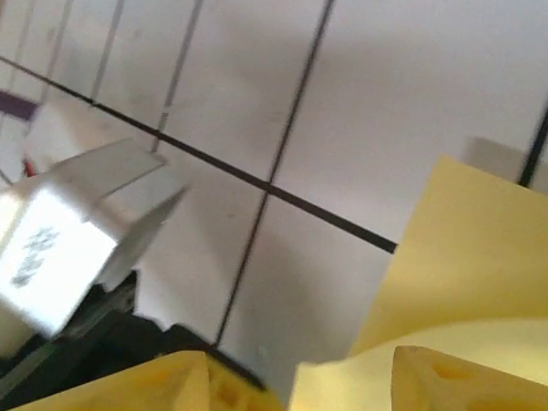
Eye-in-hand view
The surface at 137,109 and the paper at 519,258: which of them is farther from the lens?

the surface at 137,109

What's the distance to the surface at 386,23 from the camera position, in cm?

18.3 cm

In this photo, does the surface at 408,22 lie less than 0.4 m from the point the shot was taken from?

yes

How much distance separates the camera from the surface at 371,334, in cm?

17.0 cm

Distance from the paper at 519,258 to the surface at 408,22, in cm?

9.0 cm

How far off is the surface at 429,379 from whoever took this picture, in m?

0.075 m

